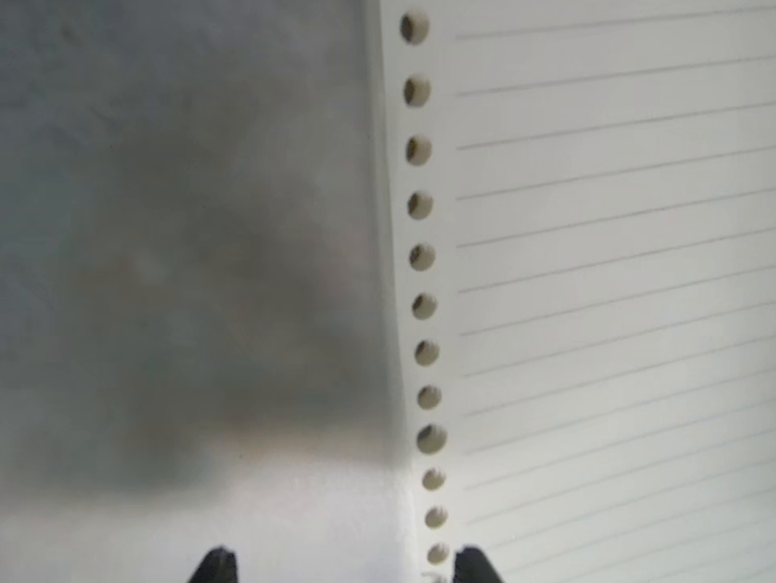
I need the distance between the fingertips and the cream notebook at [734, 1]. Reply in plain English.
The separation between the fingertips and the cream notebook at [734, 1] measures 5.1 inches.
